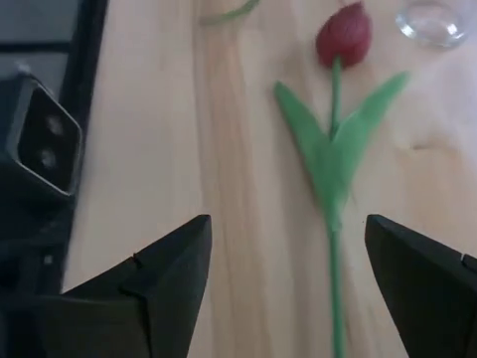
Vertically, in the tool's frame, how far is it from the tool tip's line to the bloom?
To bring the jaws onto the bloom vertically in the wrist view, the gripper should travel 2.6 in up.
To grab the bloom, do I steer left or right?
The side of the gripper that the bloom is on is the right.
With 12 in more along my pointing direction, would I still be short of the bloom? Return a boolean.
false
